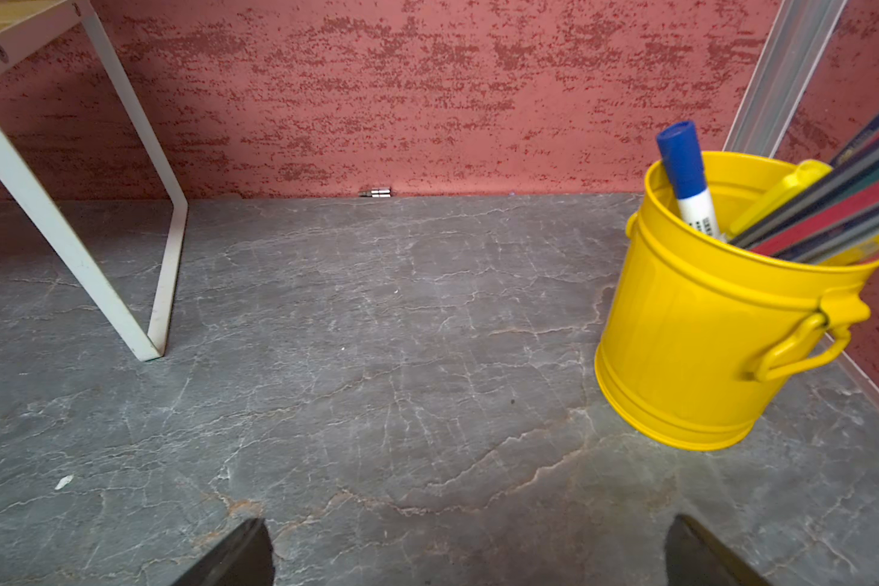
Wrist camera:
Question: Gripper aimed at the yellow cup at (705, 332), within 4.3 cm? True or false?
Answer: false

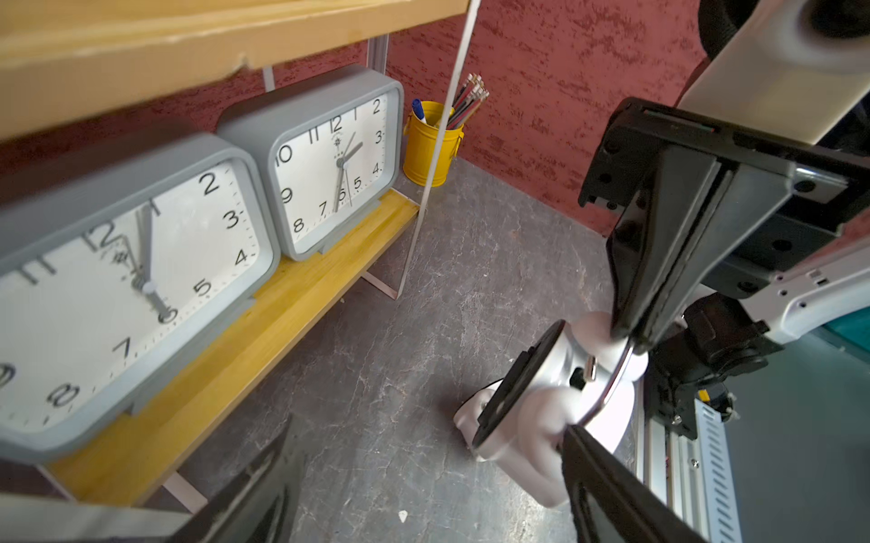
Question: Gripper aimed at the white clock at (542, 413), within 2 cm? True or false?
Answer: false

